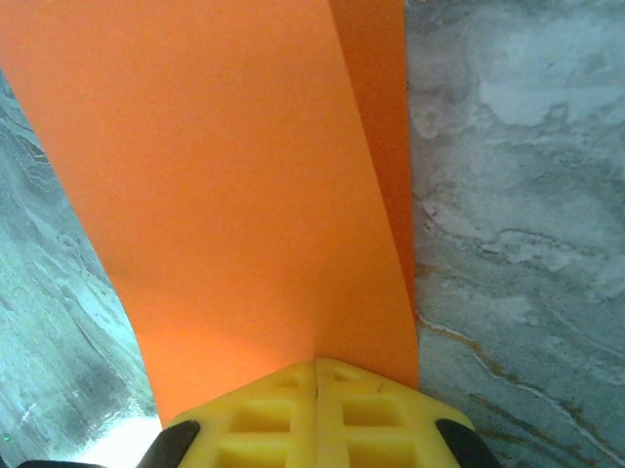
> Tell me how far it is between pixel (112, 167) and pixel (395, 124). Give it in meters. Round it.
0.09
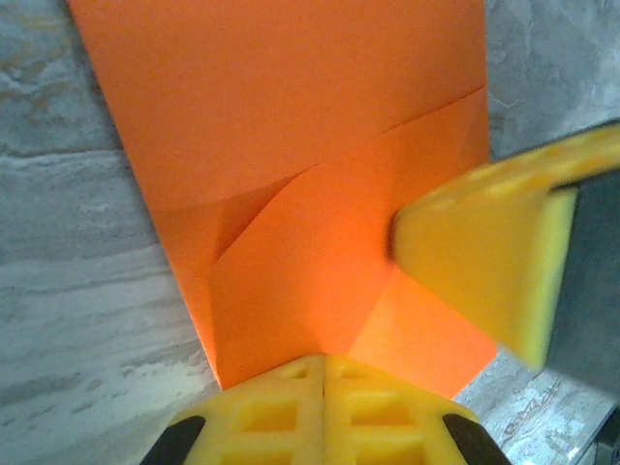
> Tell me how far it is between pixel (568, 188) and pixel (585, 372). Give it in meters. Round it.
0.03
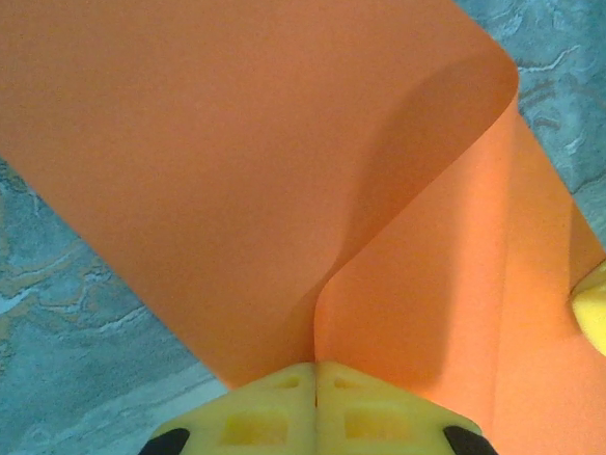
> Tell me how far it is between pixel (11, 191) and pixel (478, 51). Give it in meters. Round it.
0.11
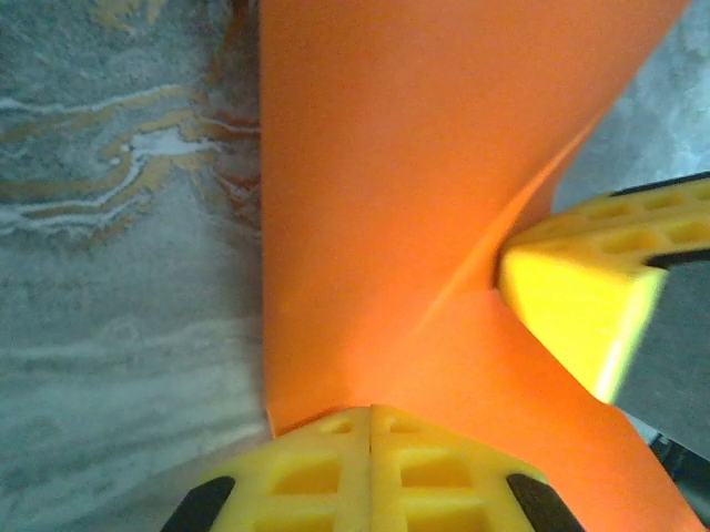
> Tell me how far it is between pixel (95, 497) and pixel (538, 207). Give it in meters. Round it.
0.12
